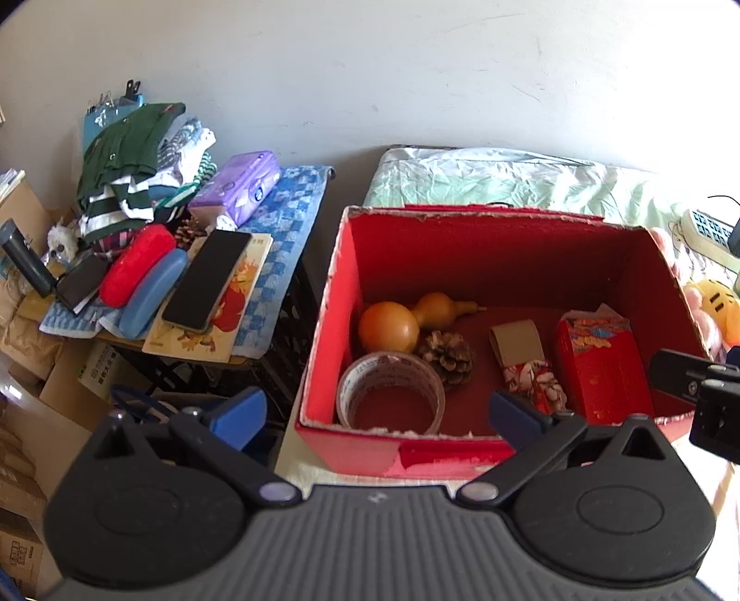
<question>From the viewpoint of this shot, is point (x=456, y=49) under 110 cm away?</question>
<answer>Yes</answer>
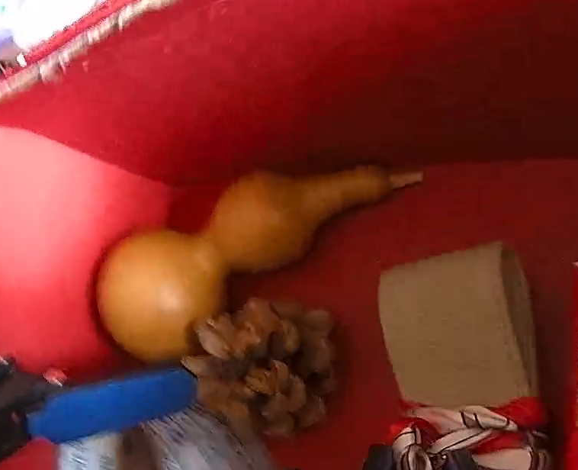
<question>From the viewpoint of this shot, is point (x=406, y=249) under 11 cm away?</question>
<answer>No</answer>
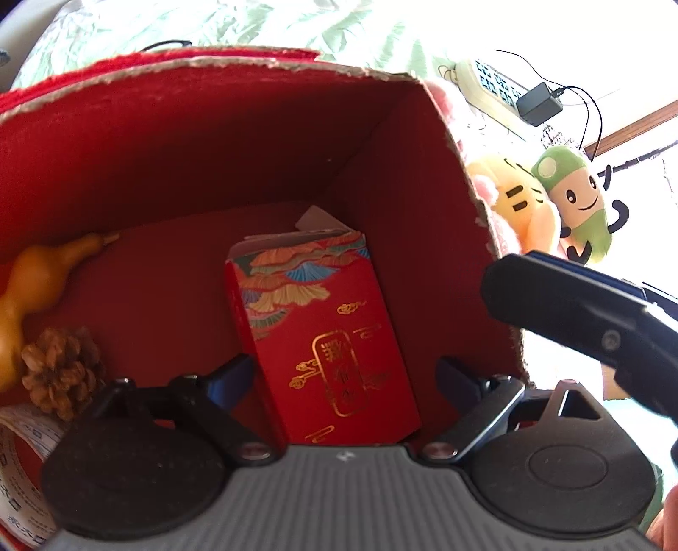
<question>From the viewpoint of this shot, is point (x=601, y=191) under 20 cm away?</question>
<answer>No</answer>
